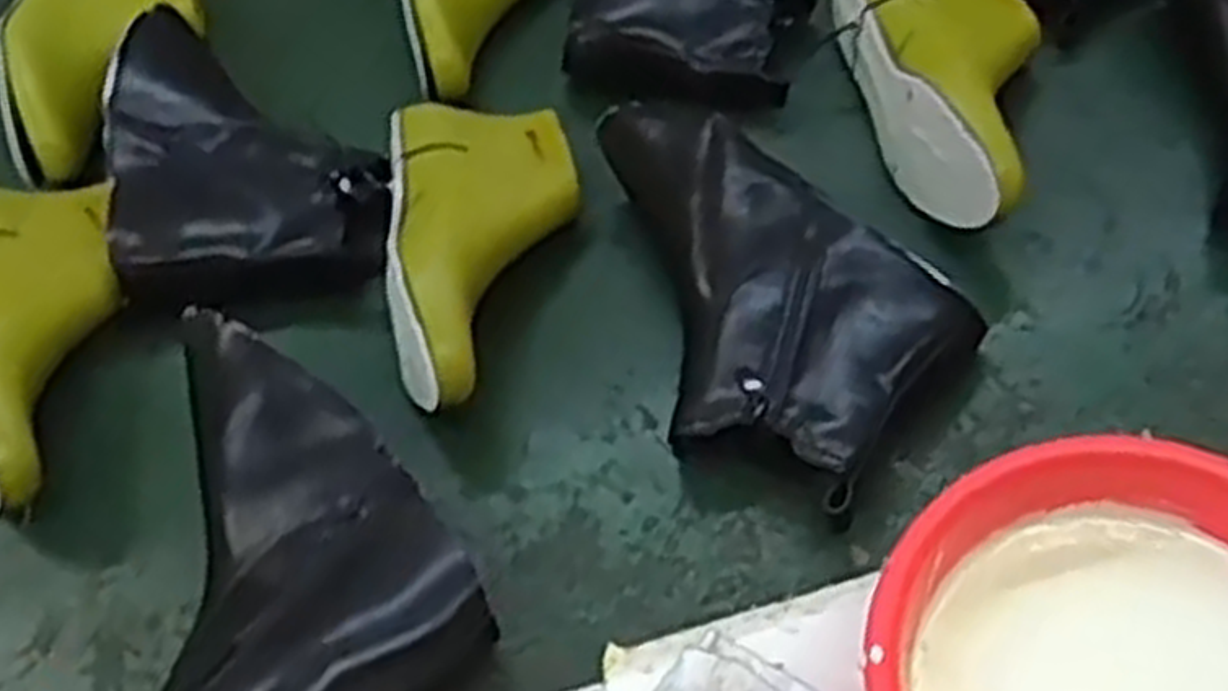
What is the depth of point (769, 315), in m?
0.653
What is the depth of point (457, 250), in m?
0.694
